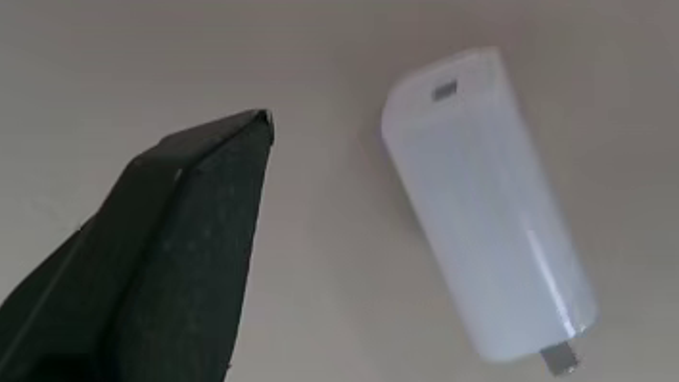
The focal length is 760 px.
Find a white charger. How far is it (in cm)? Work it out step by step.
Location: (488, 210)
Endpoints: (429, 244), (553, 196)
Span in pixels = sqrt((553 - 429)^2 + (244 - 196)^2) = 133 px
Actual span ≈ 2.2 cm
Distance from the camera = focal length * actual span / span in pixels = 760 * 2.2 / 133 = 12.6 cm
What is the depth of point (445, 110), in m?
0.119
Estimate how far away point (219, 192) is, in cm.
8.2
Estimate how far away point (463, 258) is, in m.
0.123
